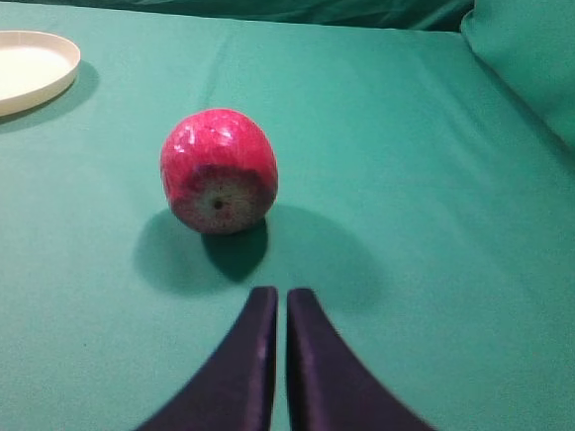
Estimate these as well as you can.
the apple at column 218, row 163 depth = 29.7 cm
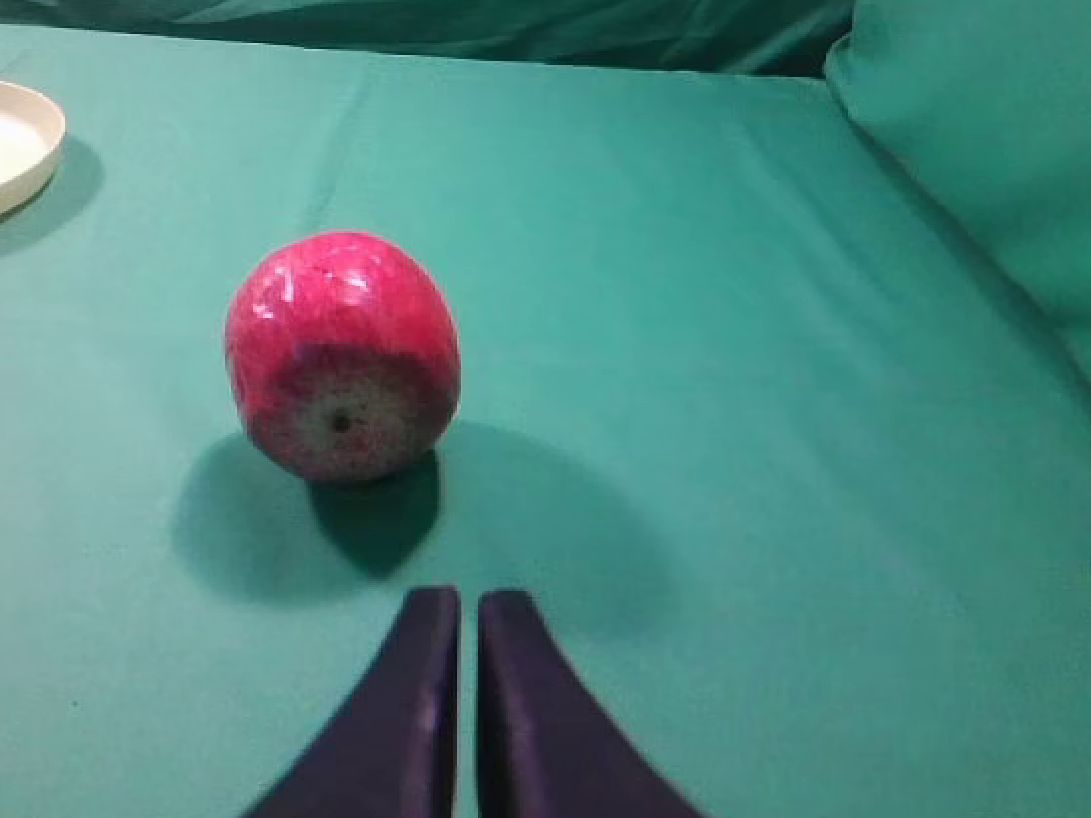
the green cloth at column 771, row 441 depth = 37.2 cm
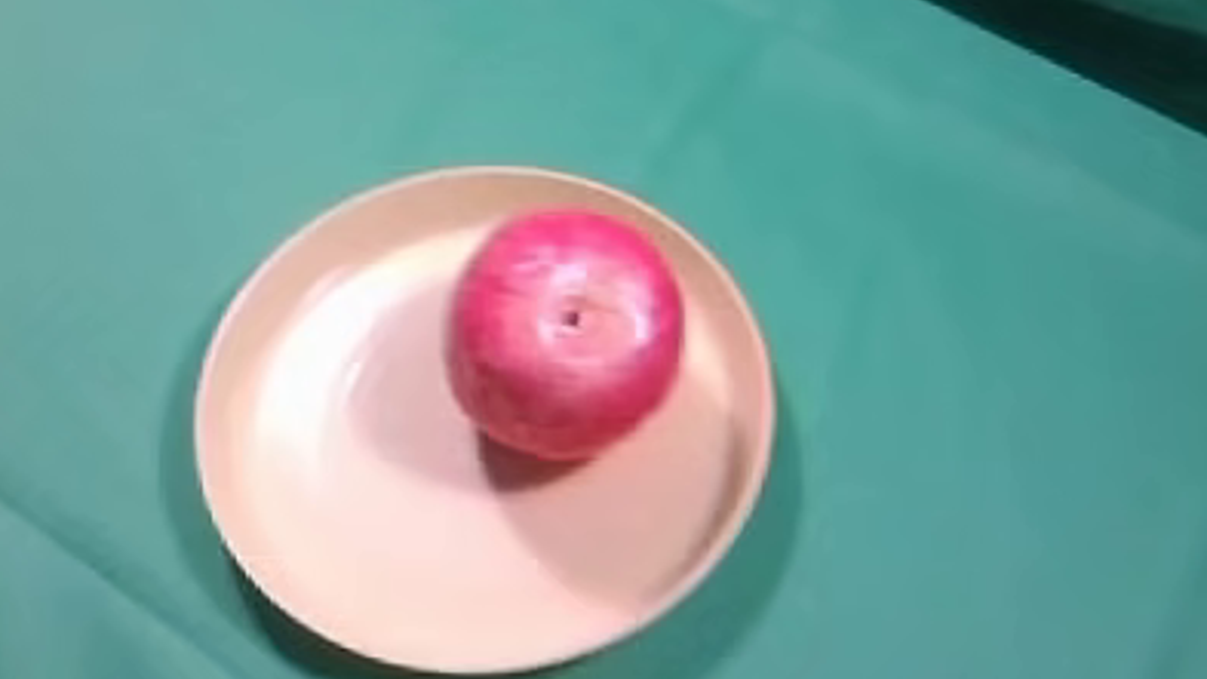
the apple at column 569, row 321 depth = 44.4 cm
